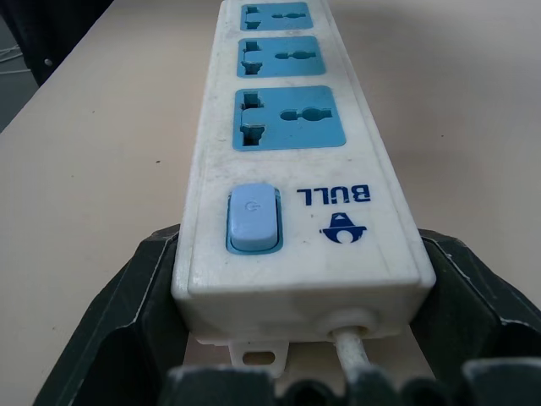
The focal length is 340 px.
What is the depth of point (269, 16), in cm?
14.8
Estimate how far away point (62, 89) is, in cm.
18.1
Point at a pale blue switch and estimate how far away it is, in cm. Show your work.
Location: (252, 219)
Opposite edges: (227, 218), (280, 218)
Size in pixels = 280 − 227 = 53 px
Actual size ≈ 1.1 cm
Distance = focal length × actual size / size in pixels = 340 × 1.1 / 53 = 7.1 cm
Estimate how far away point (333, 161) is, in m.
0.087
